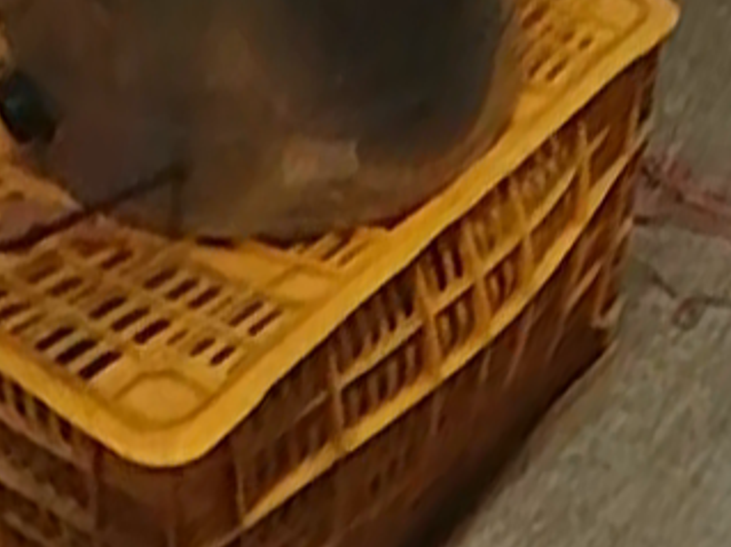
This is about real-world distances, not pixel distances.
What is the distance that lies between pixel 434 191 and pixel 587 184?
0.564ft

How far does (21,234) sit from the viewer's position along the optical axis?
122.7cm

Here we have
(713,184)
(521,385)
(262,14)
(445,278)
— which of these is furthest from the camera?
(713,184)

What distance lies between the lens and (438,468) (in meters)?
1.399

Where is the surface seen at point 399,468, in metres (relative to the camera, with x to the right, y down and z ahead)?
(0.027, 0.152, 1.346)

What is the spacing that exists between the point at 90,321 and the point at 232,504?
154mm

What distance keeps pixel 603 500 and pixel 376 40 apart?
57.9 centimetres

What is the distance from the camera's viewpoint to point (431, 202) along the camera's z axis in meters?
1.259

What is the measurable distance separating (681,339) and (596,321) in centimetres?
18.3

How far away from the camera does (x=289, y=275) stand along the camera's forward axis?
120.9cm

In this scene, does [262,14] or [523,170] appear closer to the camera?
[262,14]

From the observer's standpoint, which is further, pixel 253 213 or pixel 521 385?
pixel 521 385

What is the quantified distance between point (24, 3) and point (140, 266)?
0.633ft

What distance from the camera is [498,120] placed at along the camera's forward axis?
126.1 centimetres

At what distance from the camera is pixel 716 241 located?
1.813m

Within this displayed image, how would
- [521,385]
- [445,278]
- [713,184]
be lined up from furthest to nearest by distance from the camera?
[713,184], [521,385], [445,278]

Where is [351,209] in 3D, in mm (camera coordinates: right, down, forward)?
(-9, -45, 1233)

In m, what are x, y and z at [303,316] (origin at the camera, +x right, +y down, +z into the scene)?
(-0.042, 0.030, 1.183)

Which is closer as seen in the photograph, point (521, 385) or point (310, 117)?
point (310, 117)

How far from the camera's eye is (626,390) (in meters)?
1.728

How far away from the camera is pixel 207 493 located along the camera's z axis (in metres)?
1.131

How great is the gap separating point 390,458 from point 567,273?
0.722 ft

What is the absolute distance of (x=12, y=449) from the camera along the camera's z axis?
117.6cm
